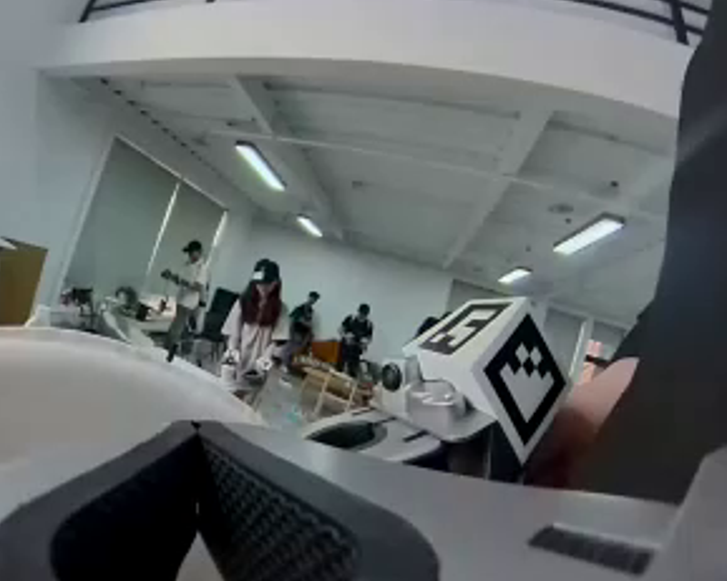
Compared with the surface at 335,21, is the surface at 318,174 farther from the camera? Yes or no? yes
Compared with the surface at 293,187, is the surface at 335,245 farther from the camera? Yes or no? yes
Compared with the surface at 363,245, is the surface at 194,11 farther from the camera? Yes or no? no
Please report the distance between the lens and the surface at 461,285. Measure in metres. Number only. 6.76
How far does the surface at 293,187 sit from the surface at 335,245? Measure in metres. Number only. 2.07
